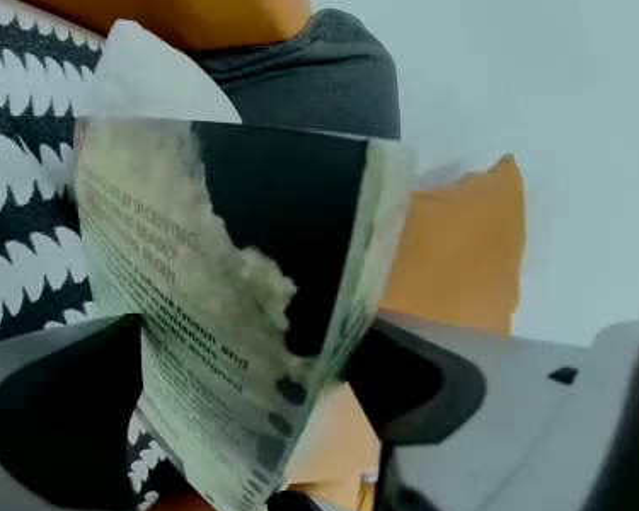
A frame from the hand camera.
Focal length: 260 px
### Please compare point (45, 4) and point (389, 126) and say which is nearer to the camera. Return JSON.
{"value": "point (45, 4)"}

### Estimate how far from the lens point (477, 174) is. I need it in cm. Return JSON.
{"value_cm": 29.7}

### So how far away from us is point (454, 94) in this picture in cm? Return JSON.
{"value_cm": 37.2}

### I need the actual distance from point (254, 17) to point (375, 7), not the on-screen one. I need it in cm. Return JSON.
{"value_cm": 28.4}

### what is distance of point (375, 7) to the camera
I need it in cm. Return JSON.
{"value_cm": 31.8}

